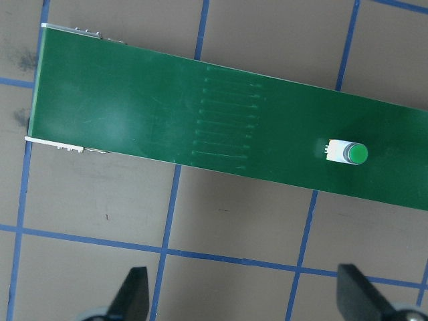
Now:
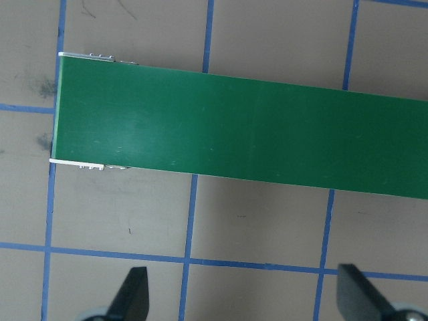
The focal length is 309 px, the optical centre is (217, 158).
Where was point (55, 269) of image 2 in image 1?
[26, 250]
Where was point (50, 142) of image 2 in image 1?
[27, 118]
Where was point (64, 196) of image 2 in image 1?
[40, 177]
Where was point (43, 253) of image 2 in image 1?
[14, 233]
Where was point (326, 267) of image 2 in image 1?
[303, 265]
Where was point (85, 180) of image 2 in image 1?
[63, 161]
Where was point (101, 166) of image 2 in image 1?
[81, 148]
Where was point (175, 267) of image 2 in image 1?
[151, 256]
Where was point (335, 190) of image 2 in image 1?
[319, 191]
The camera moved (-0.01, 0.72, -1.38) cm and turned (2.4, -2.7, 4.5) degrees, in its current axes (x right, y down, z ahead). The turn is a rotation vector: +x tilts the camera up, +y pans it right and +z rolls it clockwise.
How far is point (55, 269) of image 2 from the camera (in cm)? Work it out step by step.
Match in image 1: (26, 250)
Lens distortion: small
With the camera's turn undone = (26, 250) rotated by (-2.4, 2.7, -4.5) degrees = (51, 276)
Parallax in y = 276 − 269 = 7 px, too small to triangulate
Depth ≈ 53.3 cm
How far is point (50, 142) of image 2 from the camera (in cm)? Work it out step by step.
Match in image 1: (27, 118)
Lens distortion: small
With the camera's turn undone = (27, 118) rotated by (-2.4, 2.7, -4.5) degrees = (45, 146)
Parallax in x = 45 − 50 = -5 px, too small to triangulate
Depth ≈ 51.9 cm
